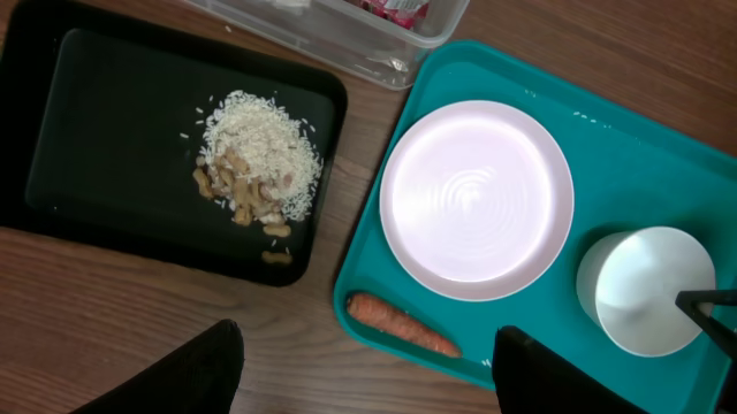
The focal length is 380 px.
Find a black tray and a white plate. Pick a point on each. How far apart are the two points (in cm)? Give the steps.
Black tray: pixel (108, 76), depth ≈ 33.4 cm
White plate: pixel (477, 202), depth ≈ 36.6 cm
Offset in the image plane ≈ 35.9 cm
Depth offset = 36.6 - 33.4 = 3.2 cm
Total distance = √(offset in the image plane² + depth offset²) = √(35.9² + 3.2²) = 36.0 cm
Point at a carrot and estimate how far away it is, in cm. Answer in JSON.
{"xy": [370, 309], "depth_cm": 33.5}
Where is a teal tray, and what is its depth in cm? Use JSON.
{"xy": [653, 179], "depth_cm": 38.7}
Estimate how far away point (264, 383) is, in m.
0.356
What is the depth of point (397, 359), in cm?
36.9
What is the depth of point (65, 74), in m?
0.330
